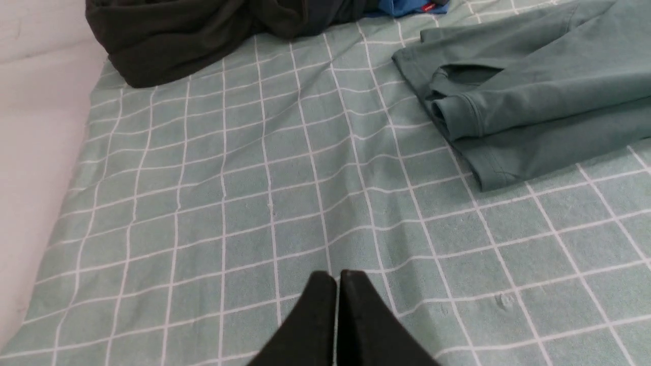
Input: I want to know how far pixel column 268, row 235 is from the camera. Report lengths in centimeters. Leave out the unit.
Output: 42.3
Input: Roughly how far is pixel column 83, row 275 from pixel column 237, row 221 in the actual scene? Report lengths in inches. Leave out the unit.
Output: 6.0
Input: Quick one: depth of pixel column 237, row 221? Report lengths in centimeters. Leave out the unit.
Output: 44.1
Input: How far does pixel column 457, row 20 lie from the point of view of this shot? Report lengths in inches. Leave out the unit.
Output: 22.8
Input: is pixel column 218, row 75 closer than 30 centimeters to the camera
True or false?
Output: false
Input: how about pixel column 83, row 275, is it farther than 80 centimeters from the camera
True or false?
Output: false
